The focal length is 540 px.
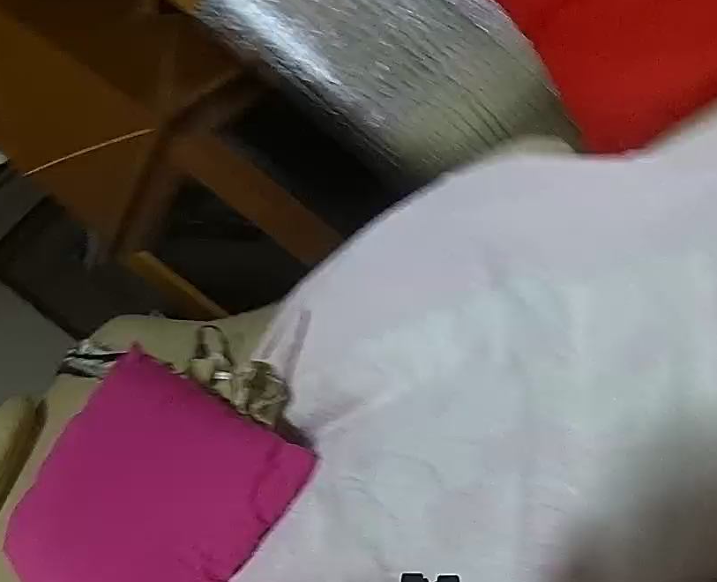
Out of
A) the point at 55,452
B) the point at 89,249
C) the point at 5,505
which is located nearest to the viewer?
the point at 55,452

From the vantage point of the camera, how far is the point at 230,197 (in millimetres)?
933

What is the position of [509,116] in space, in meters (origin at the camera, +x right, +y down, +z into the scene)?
(0.243, -0.311, 0.879)

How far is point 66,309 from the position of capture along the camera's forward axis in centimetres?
421.6

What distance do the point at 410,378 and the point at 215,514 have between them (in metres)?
0.252

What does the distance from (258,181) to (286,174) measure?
54 millimetres

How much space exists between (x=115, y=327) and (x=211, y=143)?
0.468 m

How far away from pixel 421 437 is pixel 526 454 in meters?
0.136

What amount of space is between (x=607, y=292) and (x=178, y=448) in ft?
1.590

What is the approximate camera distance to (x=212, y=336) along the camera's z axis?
2.928 ft

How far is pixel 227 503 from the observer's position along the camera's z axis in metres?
0.532

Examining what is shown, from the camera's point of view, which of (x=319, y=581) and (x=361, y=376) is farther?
(x=361, y=376)

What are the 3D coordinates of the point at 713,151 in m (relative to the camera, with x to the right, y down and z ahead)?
(0.266, -0.130, 0.353)

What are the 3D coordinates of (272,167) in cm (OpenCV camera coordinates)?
(-15.0, -22.1, 93.5)

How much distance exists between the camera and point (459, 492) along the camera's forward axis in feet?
1.032

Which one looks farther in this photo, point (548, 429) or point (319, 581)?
point (319, 581)

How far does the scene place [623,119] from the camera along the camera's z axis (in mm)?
547

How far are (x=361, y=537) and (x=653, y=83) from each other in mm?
552

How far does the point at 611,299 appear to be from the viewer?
32.6 centimetres

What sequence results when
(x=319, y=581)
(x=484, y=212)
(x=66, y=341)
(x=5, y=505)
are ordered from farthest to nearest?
(x=66, y=341), (x=5, y=505), (x=484, y=212), (x=319, y=581)

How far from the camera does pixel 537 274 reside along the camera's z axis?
0.406m

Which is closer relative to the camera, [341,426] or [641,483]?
[641,483]

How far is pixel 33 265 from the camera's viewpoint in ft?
13.771
